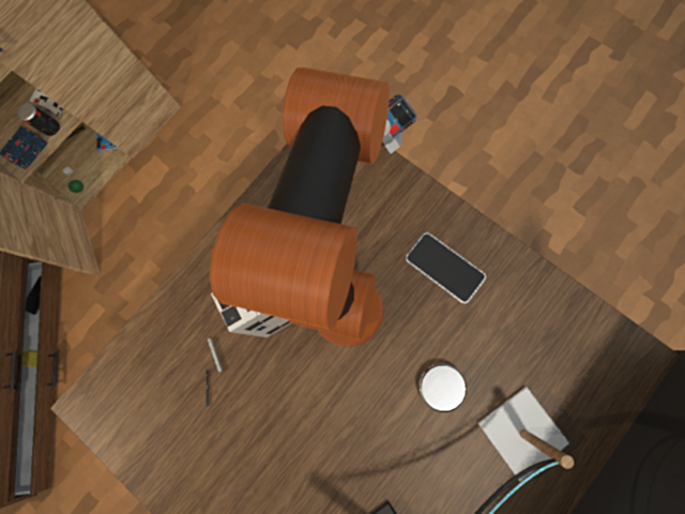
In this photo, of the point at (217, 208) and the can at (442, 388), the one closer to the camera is the can at (442, 388).
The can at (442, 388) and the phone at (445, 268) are 0.2 m apart.
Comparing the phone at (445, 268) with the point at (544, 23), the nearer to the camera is the phone at (445, 268).
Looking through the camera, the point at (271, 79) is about 2.1 m away.
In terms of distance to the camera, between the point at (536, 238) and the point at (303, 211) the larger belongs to the point at (536, 238).
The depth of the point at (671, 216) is 1.7 m.
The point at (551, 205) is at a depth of 1.8 m.
